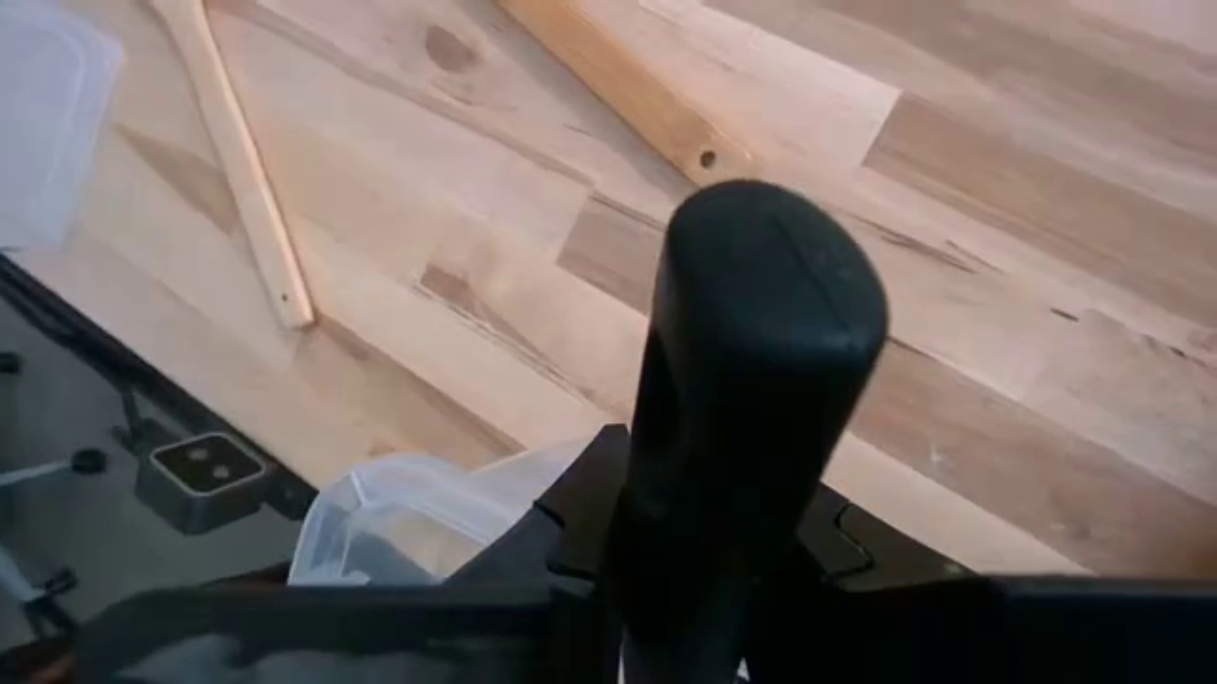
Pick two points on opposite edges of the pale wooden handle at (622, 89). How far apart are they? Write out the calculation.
Real size ≈ 2.2 cm
Edges: (610, 105), (643, 66)
Size in the image = √((643 − 610)² + (105 − 66)²) = 51 px
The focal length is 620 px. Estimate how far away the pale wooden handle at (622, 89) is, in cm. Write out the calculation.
Depth = focal length × real size / size in the image = 620 × 2.2 / 51 = 26.7 cm
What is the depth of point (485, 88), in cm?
30.3
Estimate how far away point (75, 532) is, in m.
1.733
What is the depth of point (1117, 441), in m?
0.234
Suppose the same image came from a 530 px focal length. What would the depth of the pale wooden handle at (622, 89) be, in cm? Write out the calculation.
Depth = focal length × real size / size in the image = 530 × 2.2 / 51 = 22.9 cm
